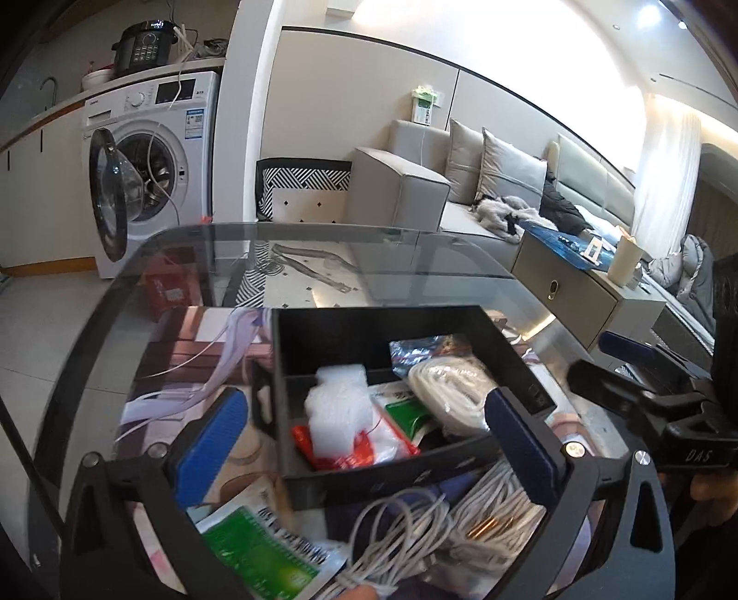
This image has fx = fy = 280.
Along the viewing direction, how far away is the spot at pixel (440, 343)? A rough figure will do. About 24 cm.
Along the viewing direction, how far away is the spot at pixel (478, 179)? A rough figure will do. About 131 cm.
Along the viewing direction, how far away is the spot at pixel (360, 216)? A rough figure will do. About 129 cm.
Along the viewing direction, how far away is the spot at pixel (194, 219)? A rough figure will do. About 89 cm.
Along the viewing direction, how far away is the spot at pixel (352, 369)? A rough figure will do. About 21 cm.
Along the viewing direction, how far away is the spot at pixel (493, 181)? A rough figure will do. About 120 cm.
